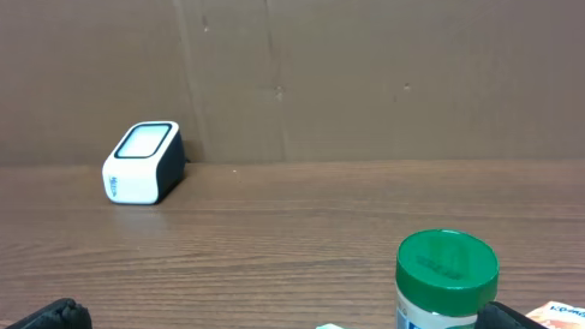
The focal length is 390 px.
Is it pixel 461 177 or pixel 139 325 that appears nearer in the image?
pixel 139 325

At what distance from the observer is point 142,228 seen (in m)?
0.502

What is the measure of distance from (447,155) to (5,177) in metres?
0.801

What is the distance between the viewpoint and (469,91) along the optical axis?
0.554 m

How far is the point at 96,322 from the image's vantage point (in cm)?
35.2

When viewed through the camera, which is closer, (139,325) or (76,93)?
(139,325)

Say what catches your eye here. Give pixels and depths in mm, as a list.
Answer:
- jar (446, 289): 236 mm

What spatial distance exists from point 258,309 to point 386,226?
7.19 inches

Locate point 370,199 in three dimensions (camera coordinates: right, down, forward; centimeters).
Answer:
(10.2, 4.7, 51.0)

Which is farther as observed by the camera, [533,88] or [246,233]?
[533,88]

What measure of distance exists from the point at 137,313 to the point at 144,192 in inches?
9.06

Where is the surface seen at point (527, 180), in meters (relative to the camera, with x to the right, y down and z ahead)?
(0.309, 0.022, 0.510)

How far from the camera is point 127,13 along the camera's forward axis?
61.6 centimetres

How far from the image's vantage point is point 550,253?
374 mm

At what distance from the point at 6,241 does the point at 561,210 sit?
27.27 inches

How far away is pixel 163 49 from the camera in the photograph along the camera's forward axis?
0.627 meters

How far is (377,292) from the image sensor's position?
0.352 metres

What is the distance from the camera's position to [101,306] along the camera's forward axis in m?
0.371
